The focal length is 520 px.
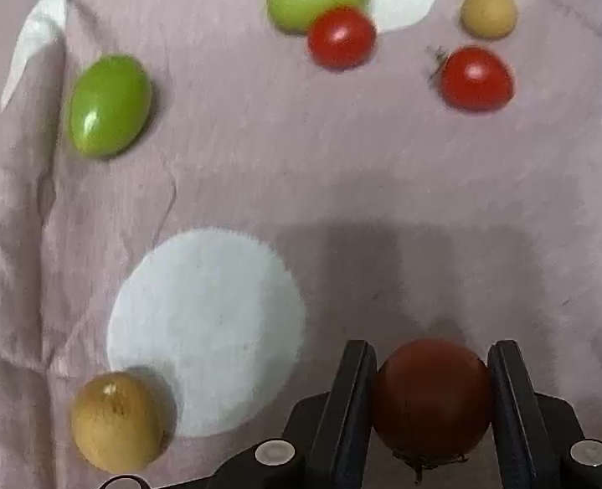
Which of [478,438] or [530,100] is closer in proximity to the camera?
[478,438]

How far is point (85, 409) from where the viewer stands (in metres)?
0.128

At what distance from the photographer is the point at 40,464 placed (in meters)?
0.126

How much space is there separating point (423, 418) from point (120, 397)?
0.270 feet

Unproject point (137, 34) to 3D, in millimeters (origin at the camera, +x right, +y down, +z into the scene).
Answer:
(-86, -101, 235)

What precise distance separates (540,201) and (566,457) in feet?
0.414

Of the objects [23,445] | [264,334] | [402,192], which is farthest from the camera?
[402,192]

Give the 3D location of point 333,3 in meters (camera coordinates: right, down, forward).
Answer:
(0.011, -0.111, 0.221)

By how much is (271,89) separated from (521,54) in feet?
0.390

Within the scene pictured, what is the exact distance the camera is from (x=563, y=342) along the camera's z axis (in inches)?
5.80

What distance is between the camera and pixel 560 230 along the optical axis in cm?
16.8

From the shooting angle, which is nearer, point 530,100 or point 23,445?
point 23,445

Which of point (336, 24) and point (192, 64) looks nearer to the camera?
point (336, 24)

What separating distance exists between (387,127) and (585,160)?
0.269 ft

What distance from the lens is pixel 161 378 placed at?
15.6 centimetres

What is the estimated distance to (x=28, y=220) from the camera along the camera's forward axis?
165 millimetres

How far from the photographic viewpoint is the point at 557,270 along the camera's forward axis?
0.161 m

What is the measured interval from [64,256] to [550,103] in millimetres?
205

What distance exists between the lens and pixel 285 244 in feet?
0.585

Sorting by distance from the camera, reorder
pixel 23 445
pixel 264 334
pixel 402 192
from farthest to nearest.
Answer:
pixel 402 192 → pixel 264 334 → pixel 23 445

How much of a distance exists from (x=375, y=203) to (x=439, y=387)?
95 mm

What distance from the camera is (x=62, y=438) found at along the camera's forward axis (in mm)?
138

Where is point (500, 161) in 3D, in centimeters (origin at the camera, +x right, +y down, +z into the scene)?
(7.7, -3.3, 18.7)
